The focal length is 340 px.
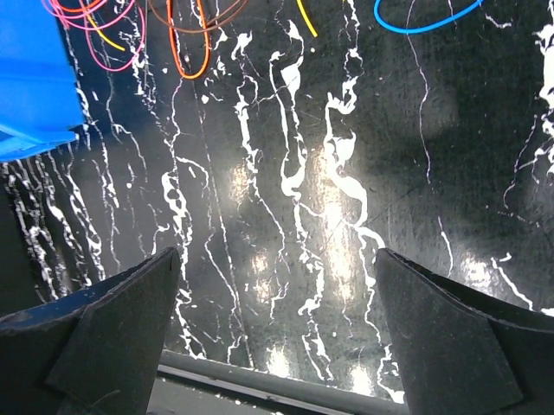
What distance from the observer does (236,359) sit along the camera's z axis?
0.339m

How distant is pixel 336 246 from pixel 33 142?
0.966ft

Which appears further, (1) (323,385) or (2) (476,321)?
(1) (323,385)

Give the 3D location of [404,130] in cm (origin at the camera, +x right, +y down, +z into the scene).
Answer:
(7.7, -5.0, 20.9)

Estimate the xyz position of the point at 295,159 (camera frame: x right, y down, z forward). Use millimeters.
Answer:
(11, -38, 251)

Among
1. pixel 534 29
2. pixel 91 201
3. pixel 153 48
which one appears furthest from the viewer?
pixel 91 201

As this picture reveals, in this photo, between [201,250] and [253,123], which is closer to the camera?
[253,123]

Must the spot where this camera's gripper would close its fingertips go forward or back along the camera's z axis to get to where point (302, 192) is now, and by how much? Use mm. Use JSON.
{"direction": "forward", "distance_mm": 106}

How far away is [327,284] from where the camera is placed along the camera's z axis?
265mm

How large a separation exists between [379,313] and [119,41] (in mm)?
324

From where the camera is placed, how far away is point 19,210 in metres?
0.480

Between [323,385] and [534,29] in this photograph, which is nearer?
[534,29]

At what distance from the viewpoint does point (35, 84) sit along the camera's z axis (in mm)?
317

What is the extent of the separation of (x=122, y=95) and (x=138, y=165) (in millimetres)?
67

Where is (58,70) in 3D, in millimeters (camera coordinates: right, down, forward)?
(-222, -141, 335)

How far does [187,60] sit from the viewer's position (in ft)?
0.901

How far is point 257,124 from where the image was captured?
10.18 inches

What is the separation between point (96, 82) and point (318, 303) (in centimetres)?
30.0

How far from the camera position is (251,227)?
0.287 metres

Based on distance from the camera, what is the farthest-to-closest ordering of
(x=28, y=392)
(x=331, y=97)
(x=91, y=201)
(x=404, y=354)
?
(x=91, y=201)
(x=331, y=97)
(x=404, y=354)
(x=28, y=392)

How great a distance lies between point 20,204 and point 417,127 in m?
0.529

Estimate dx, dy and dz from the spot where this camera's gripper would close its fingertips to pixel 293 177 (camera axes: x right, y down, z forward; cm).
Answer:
(1.2, -4.5, 10.6)

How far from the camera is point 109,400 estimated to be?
88mm

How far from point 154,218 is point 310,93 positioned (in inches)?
8.07

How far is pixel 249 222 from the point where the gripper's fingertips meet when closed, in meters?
0.140

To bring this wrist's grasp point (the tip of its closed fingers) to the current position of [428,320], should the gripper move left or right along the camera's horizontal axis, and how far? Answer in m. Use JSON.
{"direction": "right", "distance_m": 0.044}

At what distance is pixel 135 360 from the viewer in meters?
0.103
